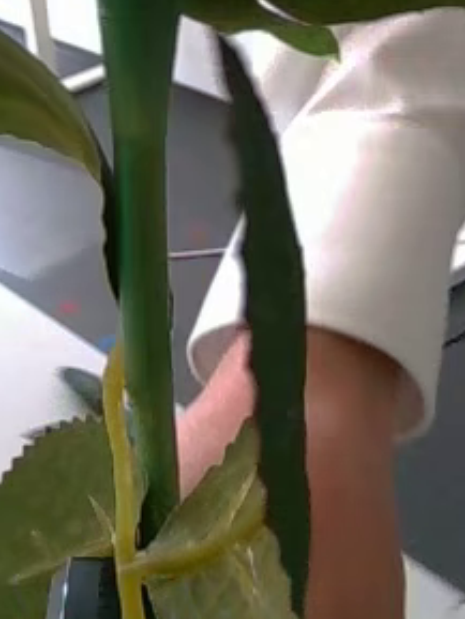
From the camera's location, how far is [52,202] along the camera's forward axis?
2.284 meters

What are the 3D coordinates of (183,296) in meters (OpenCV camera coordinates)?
(-0.114, -0.033, 1.948)

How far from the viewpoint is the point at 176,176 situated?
7.782ft

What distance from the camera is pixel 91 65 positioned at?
2.982 meters

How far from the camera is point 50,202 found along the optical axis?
2.284 metres

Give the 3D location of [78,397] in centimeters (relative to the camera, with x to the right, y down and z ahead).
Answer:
(-12.2, 6.8, 67.3)

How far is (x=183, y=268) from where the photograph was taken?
2.030 metres

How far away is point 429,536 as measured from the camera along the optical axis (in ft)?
4.800

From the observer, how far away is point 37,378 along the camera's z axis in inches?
27.25

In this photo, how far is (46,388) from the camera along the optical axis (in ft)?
2.242

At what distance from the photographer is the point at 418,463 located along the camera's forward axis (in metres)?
1.578
